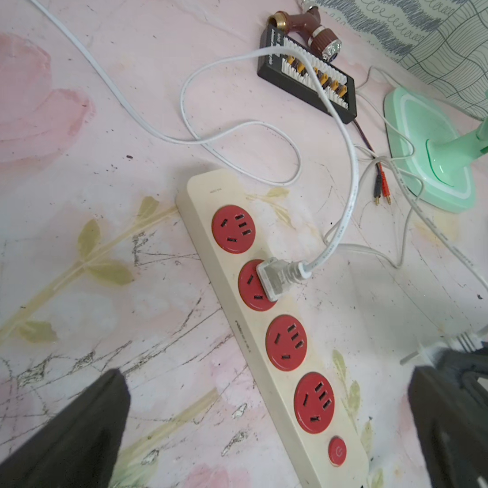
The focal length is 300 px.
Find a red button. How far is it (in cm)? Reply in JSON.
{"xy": [335, 446], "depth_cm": 21.8}
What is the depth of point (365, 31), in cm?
54.6
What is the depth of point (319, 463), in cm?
20.9
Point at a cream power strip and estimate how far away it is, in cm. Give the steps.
Position in the image: (312, 422)
Endpoints: (240, 348), (300, 321)
Size in pixels = sqrt((300 - 240)**2 + (348 - 321)**2) = 66 px
Actual size ~ 5.0 cm
Depth = focal length * actual size / size in pixels = 300 * 5.0 / 66 = 22.7 cm
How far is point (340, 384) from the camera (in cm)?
27.2
